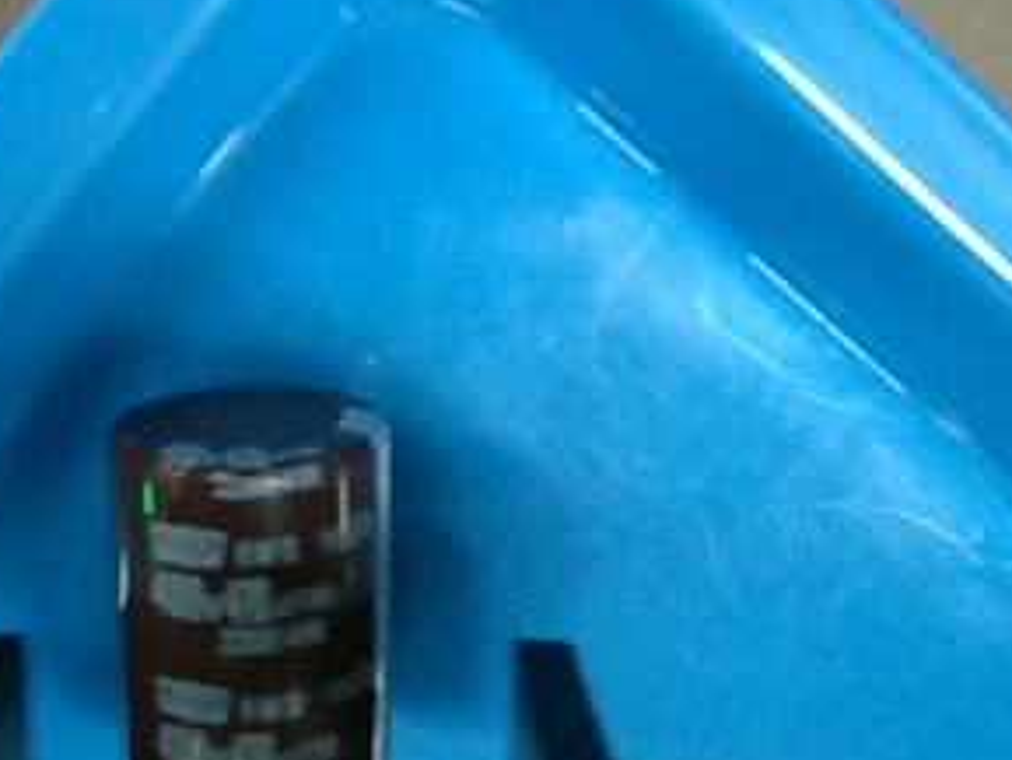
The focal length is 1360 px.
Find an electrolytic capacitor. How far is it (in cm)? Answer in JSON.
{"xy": [253, 632], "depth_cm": 13.9}
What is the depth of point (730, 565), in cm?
16.4
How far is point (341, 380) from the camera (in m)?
0.158
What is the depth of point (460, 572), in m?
0.163
